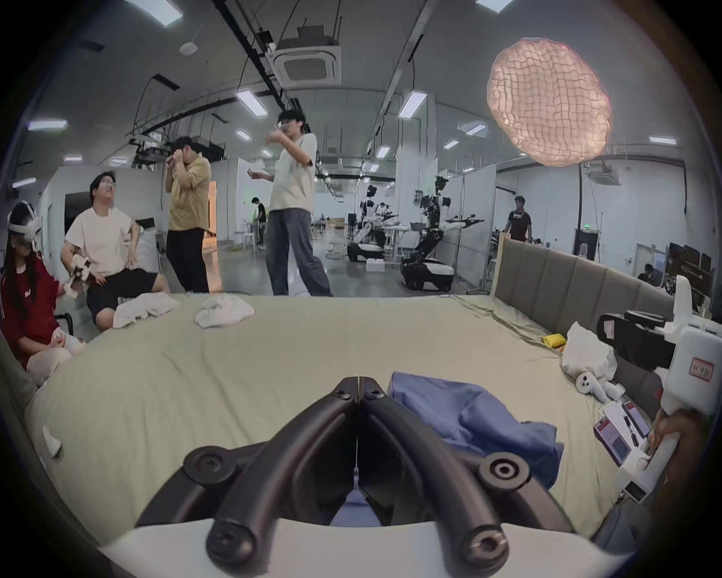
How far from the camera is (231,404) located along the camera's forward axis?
14.01 inches

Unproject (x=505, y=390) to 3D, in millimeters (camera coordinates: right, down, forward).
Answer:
(372, 261, 430)

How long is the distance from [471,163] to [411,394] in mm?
8093

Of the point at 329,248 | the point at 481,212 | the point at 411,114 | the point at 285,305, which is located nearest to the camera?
the point at 285,305

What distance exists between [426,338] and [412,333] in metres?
0.05

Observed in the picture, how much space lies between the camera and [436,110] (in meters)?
4.59

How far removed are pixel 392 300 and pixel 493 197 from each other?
7.547 feet

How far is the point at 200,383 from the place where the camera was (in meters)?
0.39

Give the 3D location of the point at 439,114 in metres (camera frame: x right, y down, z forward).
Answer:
(2.359, -5.333, 4.768)

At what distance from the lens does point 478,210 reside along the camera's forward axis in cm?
262.4

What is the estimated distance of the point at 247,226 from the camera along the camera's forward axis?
5979 millimetres

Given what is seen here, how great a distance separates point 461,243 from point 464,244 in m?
0.13

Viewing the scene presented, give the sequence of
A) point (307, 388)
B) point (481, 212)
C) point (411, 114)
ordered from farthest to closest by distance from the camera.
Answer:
point (411, 114) > point (481, 212) > point (307, 388)

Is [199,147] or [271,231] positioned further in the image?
[199,147]

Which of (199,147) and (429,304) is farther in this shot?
(199,147)

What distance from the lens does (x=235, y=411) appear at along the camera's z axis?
343 mm

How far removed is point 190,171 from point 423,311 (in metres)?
2.06

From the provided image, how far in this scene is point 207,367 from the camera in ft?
1.47

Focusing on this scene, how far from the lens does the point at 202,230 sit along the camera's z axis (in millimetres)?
1571

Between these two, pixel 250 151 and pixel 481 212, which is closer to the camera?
pixel 481 212

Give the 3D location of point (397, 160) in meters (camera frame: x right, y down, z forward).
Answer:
(1.033, -3.697, 5.333)

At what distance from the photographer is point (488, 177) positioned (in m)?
2.27

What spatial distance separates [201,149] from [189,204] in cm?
541.2
